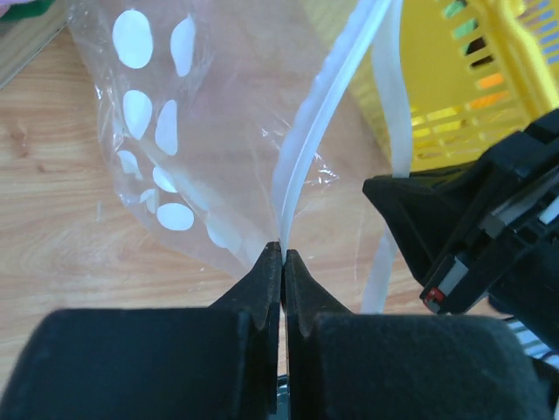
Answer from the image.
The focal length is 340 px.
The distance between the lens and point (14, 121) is 33 centimeters.
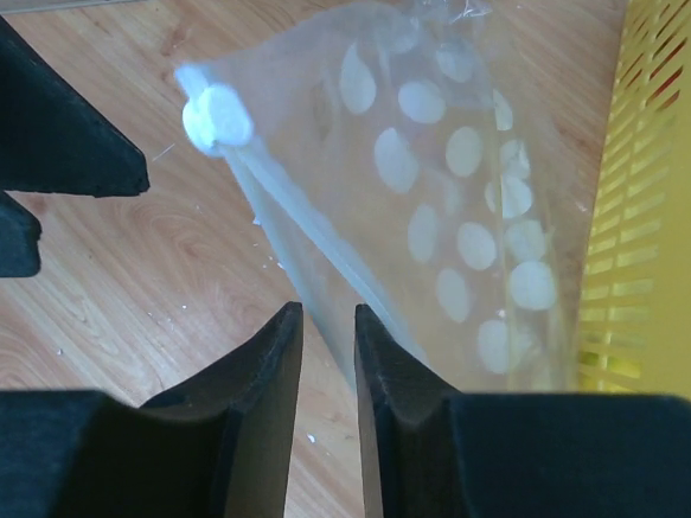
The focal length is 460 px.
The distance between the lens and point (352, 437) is 33 centimeters.
